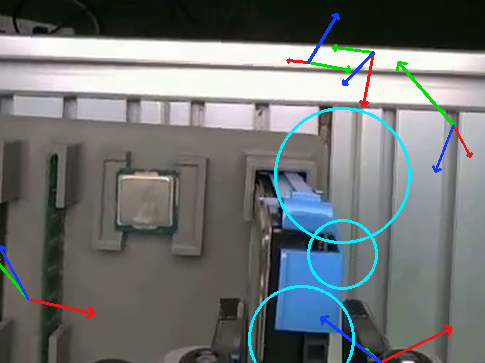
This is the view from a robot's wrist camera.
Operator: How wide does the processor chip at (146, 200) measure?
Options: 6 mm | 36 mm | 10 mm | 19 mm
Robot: 36 mm
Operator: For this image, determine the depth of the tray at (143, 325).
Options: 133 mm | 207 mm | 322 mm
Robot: 322 mm
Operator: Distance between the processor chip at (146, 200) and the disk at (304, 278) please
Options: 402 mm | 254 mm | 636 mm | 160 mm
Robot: 160 mm
